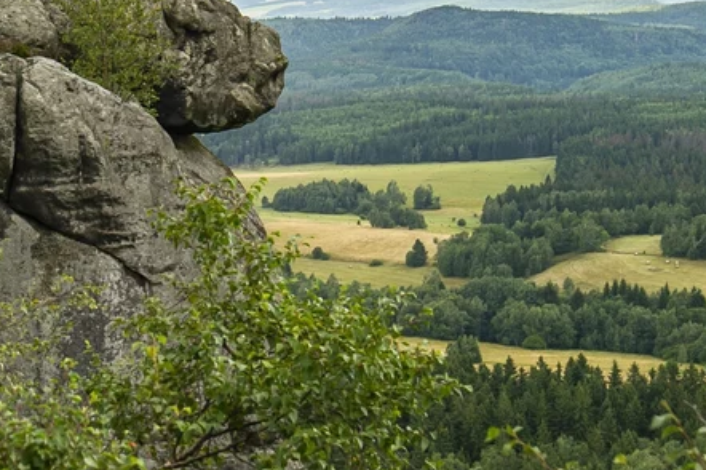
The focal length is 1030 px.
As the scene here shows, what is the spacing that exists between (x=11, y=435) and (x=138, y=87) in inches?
890

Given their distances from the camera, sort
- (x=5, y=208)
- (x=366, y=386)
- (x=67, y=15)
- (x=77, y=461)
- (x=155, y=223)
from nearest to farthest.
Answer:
(x=77, y=461)
(x=366, y=386)
(x=155, y=223)
(x=5, y=208)
(x=67, y=15)

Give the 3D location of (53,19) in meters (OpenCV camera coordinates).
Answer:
(-9.53, -6.82, 31.49)

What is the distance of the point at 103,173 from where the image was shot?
2684 centimetres

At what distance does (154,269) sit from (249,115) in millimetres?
9709

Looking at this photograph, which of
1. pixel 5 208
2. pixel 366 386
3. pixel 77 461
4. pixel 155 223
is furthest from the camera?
pixel 5 208

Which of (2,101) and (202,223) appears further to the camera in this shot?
(2,101)

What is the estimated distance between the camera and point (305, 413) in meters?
13.0

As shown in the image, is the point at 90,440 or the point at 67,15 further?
the point at 67,15

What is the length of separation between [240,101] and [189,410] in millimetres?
22785

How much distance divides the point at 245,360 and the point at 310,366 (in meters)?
1.04

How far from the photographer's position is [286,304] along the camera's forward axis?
1315cm

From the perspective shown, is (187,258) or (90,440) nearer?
(90,440)

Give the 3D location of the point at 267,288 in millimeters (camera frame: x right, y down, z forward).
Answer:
(-1143, 693, 13555)

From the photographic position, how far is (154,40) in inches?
1218

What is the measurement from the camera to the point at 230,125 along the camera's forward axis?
35798 millimetres

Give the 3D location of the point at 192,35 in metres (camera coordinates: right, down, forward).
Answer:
(-5.55, -6.86, 34.70)

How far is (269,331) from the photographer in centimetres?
1318

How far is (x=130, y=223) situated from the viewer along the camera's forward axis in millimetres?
27275

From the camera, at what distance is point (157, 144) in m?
28.8

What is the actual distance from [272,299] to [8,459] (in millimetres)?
4502

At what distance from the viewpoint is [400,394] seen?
13165 mm

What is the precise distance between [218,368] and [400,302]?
2703mm
